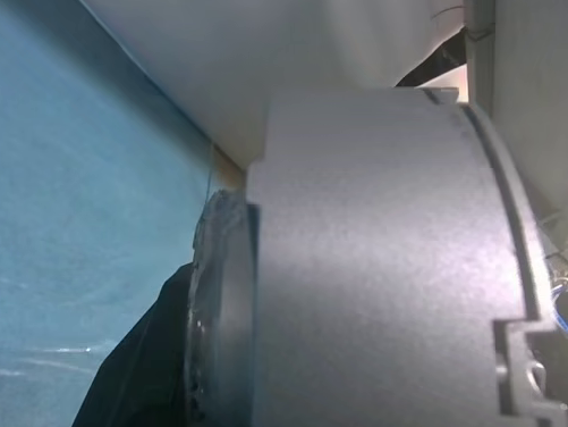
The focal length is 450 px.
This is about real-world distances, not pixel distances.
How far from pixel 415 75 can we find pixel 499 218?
722 millimetres

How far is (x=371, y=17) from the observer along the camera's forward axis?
2.030ft

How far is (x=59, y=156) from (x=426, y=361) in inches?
11.35

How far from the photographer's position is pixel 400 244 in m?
0.061

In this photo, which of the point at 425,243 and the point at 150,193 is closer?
the point at 425,243

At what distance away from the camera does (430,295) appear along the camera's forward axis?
0.059 m

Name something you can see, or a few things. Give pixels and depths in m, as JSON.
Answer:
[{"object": "smooth grey cylindrical wall", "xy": [391, 314], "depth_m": 0.058}]

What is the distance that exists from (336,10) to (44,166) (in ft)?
1.487

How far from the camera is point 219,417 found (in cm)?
6.2

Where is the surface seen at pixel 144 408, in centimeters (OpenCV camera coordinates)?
(-1.9, 2.7, 6.1)

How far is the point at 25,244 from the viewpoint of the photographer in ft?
0.706

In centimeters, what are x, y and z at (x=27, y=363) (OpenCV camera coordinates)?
(-10.4, 6.1, 17.7)

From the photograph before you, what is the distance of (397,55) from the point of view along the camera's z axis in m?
0.706

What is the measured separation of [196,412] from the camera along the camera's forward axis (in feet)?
0.206

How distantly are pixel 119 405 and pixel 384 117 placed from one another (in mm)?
58

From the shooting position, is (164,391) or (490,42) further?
(490,42)

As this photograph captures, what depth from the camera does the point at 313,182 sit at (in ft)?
0.210

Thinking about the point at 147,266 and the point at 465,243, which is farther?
the point at 147,266
